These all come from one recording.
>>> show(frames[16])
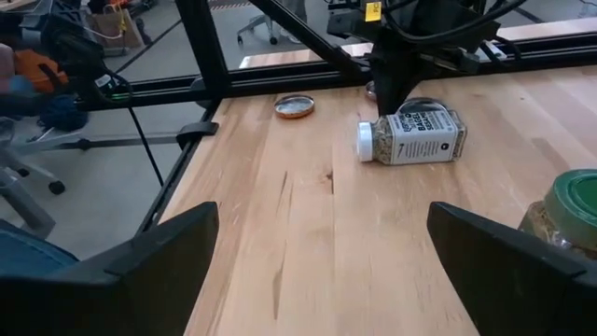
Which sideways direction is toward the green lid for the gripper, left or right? right
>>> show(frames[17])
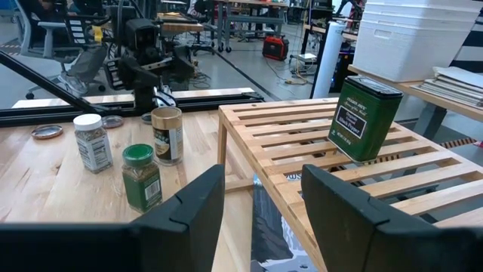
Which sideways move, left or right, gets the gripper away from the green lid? right
